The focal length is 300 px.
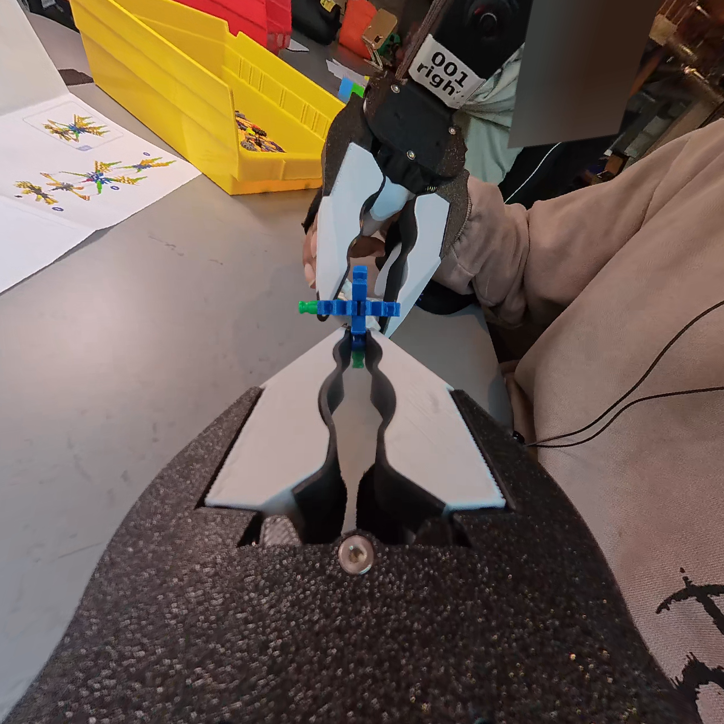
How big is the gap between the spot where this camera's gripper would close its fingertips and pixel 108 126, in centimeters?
41.6

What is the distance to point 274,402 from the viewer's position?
0.091m

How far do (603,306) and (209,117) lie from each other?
1.355 ft

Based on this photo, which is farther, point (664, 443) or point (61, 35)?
point (61, 35)

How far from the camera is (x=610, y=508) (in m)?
0.193

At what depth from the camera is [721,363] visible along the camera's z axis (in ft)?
0.583

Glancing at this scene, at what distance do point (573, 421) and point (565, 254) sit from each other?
206mm

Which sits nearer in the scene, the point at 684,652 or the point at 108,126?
the point at 684,652

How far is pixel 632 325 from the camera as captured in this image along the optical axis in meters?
0.229

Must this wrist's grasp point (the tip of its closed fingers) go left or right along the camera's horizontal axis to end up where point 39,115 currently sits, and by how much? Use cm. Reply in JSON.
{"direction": "left", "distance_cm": 31.6}

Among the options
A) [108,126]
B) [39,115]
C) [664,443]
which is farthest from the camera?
[108,126]

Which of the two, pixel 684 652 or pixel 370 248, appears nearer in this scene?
pixel 684 652

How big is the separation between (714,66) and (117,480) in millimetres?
7832

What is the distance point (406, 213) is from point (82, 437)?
217mm

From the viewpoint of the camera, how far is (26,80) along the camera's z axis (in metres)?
0.290

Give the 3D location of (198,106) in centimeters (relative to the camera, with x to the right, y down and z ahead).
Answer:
(-16.5, -25.9, 30.8)

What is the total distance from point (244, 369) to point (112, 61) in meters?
0.428

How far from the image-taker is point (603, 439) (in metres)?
0.211

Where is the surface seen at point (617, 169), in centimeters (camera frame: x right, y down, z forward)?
(342.6, -257.3, 406.7)

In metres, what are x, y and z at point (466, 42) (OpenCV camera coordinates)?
(0.053, -0.161, 0.154)

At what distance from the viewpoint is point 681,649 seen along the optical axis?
0.501 feet

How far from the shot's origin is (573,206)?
0.337 meters

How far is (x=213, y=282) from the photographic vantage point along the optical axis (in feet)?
0.850

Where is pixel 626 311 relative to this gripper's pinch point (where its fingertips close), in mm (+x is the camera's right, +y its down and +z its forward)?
(206, -25, 84)

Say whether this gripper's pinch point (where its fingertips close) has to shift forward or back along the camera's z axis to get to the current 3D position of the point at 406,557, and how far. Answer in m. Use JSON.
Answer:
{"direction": "back", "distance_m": 0.101}

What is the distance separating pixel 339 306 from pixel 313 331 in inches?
5.63

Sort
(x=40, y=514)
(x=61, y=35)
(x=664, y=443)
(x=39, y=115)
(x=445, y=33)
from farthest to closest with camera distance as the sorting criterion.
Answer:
(x=61, y=35) → (x=39, y=115) → (x=664, y=443) → (x=445, y=33) → (x=40, y=514)
